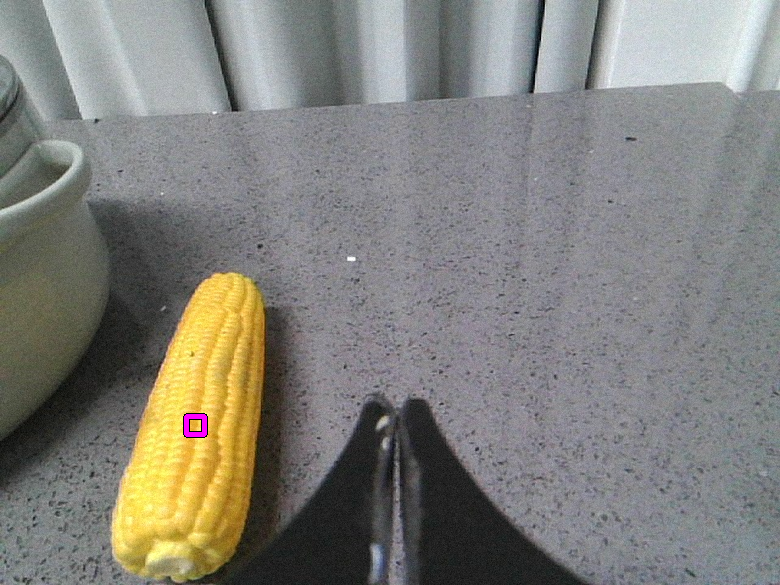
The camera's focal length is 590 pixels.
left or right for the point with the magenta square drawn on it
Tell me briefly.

Left, that's it.

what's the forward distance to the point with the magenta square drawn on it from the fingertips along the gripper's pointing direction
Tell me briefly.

106 millimeters from the fingertips.

